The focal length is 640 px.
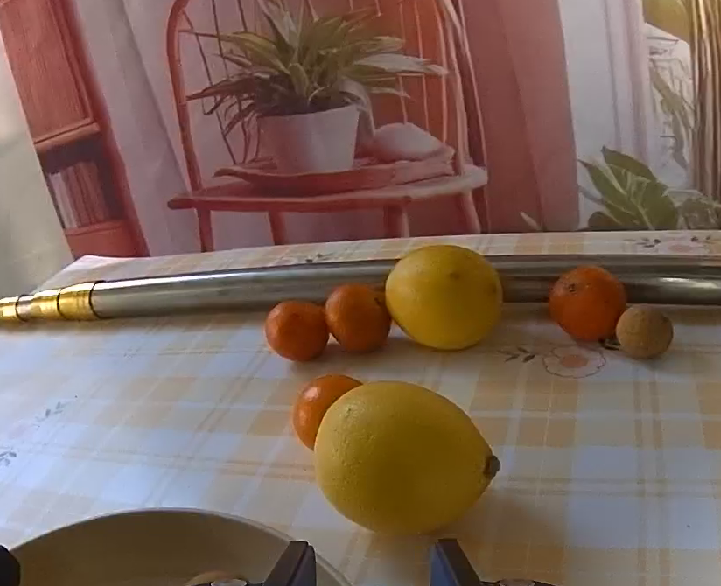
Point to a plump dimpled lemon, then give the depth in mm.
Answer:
(402, 460), 208 mm

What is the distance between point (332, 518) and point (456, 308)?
4.85 inches

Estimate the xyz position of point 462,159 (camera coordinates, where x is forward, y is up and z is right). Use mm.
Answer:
(788, 166, 123)

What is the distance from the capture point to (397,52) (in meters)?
0.748

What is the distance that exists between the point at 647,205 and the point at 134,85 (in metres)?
0.711

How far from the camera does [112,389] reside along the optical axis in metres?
0.381

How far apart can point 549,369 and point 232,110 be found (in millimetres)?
673

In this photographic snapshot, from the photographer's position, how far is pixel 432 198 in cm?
82.1

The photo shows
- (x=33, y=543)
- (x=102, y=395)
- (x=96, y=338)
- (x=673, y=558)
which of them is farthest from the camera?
(x=96, y=338)

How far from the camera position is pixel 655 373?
29.0 centimetres

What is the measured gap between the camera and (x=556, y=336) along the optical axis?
1.110ft

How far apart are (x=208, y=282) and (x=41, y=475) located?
179 mm

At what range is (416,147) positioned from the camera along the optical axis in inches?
31.45

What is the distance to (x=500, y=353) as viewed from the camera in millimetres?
333

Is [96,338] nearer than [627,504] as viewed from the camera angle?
No

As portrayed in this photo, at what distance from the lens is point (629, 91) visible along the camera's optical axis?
0.668m

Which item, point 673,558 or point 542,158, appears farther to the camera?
point 542,158

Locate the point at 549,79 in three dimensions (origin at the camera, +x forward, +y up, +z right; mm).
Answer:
(702, 250, 212)
